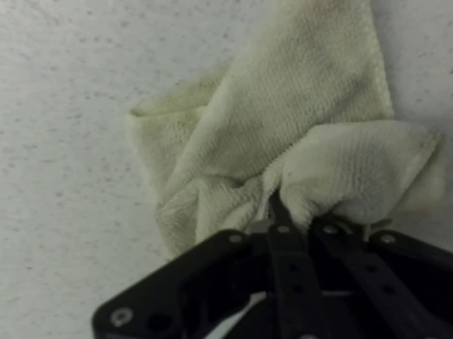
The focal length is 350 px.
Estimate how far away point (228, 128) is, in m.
0.16
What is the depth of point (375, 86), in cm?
16.3
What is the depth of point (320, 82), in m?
0.16
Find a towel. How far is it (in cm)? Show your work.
Position in the image: (279, 124)
Endpoints: (140, 162), (389, 93)
Span in pixels = √((389 - 140)² + (162 - 93)²) = 258 px
Actual span ≈ 12.3 cm
Distance from the camera = focal length · actual span / span in pixels = 350 · 12.3 / 258 = 16.7 cm
